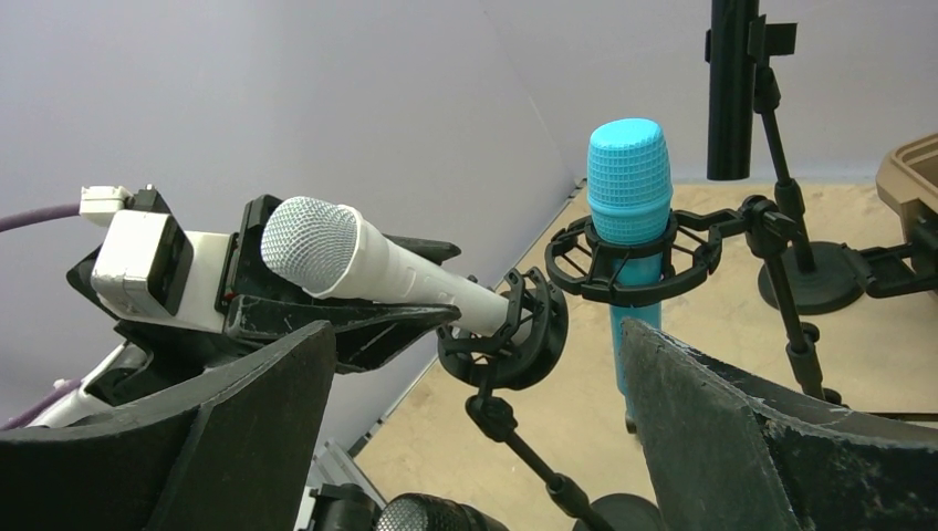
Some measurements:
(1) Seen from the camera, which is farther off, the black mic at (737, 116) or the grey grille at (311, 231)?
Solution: the black mic
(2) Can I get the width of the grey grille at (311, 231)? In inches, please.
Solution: approx. 1.7 in
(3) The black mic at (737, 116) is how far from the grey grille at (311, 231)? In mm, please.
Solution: approx. 372 mm
